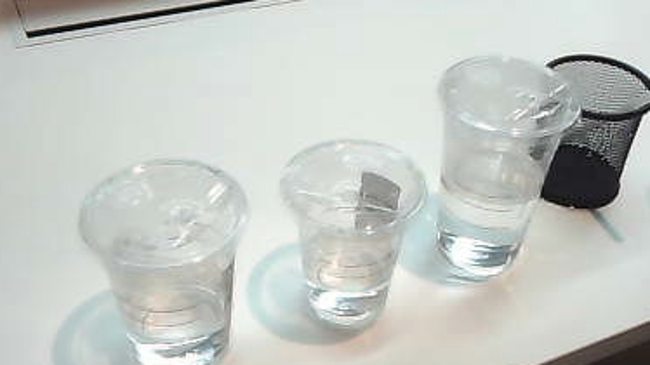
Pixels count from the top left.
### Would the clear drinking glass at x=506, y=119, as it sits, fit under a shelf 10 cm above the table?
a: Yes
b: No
b

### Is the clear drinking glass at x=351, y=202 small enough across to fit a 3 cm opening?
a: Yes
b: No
b

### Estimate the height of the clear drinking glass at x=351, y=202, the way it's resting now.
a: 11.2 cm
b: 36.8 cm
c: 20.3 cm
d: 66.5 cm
a

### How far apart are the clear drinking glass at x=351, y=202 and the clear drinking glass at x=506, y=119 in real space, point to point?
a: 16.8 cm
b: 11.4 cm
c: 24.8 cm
b

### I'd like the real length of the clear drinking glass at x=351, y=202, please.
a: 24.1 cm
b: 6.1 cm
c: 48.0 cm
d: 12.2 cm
d

